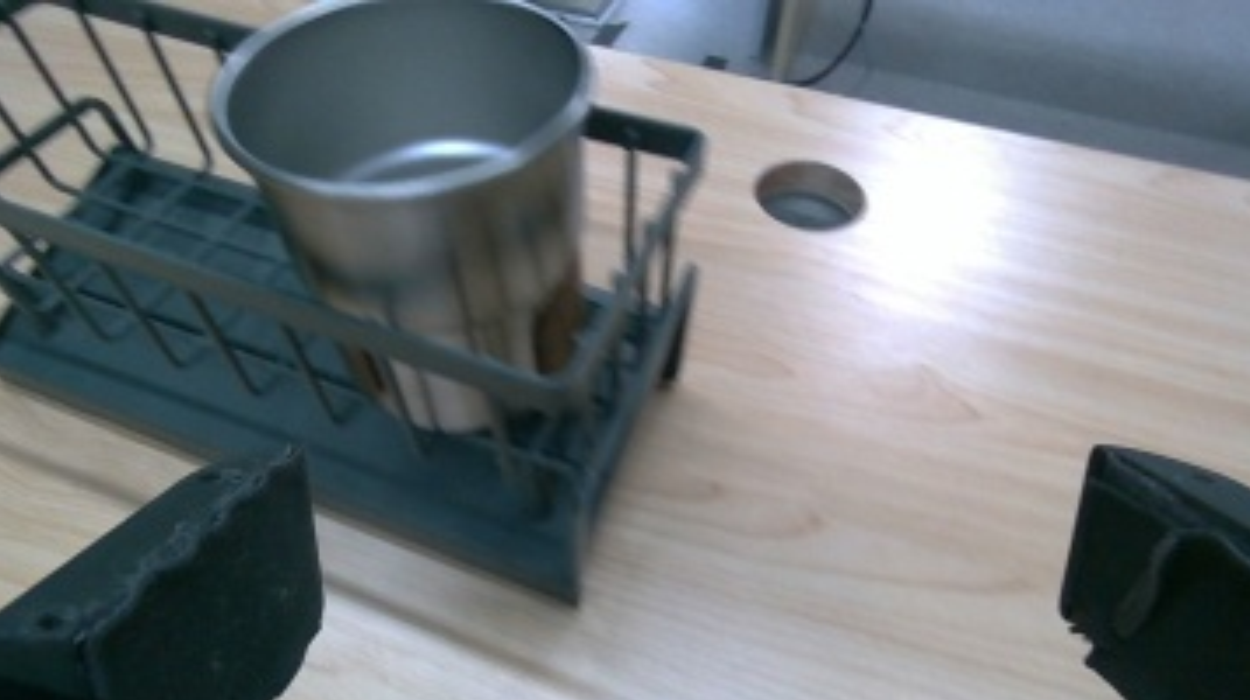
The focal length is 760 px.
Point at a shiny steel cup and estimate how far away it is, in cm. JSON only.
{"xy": [397, 106], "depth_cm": 19.8}
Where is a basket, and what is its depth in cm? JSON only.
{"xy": [89, 250], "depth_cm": 17.8}
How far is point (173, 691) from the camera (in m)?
0.063
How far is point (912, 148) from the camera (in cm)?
36.1
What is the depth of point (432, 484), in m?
0.231
